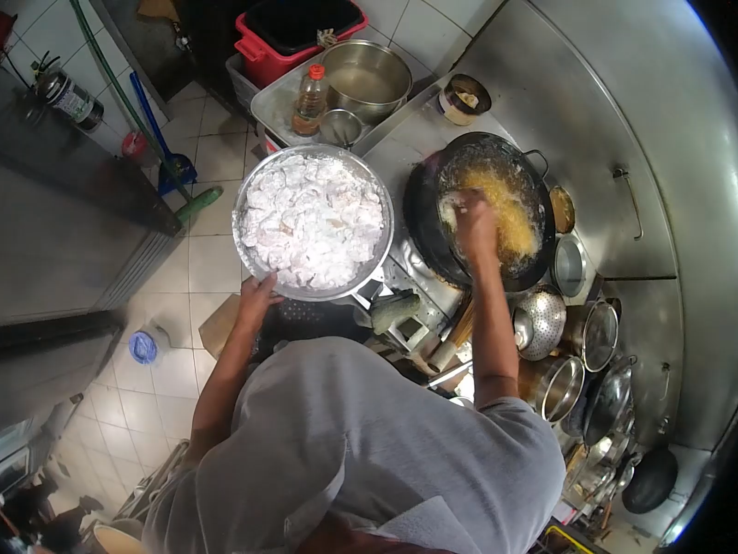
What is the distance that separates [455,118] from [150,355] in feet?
5.20

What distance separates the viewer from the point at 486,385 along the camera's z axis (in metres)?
0.45

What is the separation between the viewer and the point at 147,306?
3.741ft

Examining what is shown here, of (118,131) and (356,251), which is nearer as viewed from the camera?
(356,251)

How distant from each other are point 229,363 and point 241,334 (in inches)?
2.48

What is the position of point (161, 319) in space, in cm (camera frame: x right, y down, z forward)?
(-105.5, 23.8, 116.1)

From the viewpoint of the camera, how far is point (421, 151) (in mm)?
807

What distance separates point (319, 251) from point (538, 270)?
63.8cm

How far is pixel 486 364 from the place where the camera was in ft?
1.47

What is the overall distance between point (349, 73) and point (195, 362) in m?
1.47

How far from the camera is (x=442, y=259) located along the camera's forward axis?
0.76m

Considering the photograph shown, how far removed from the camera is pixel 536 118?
0.75m

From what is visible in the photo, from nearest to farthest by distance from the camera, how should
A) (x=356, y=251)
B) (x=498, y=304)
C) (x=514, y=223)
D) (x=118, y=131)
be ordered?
(x=498, y=304) < (x=356, y=251) < (x=514, y=223) < (x=118, y=131)

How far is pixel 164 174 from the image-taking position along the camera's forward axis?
110.1 cm

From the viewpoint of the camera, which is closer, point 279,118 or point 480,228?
point 480,228

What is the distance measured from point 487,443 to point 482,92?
97.8 centimetres

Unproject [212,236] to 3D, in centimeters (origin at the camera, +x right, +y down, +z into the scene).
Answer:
(-82.4, -21.1, 132.5)

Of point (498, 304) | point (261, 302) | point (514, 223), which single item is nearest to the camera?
point (498, 304)

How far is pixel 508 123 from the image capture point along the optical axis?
86.1cm

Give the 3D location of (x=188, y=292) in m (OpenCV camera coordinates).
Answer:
(-0.908, 0.089, 1.222)

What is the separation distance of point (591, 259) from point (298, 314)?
145.2cm

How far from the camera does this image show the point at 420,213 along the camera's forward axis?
0.76 m
